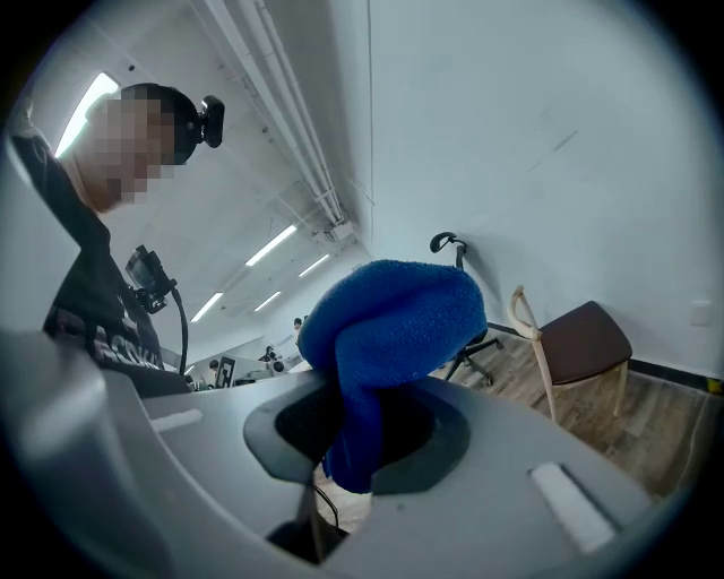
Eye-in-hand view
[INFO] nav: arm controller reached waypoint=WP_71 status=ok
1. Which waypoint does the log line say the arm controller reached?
The arm controller reached waypoint WP_71.
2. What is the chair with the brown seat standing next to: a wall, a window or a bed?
A wall
3. From where the camera is, is the spot at (516, 256) the more distant one compared to the cloth located at (390, 328)?
Yes
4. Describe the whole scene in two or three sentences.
A wide, tilted view shows a gripper holding a bunched blue cloth in an indoor room with pale walls and a wood-look floor. A person in a dark top with a head-mounted device stands at the left, and chairs stand by the wall at the right. Long ceiling lights run into the background.
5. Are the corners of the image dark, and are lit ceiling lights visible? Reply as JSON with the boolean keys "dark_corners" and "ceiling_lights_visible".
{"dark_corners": true, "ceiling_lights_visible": true}
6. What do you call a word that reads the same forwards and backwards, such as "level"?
A palindrome
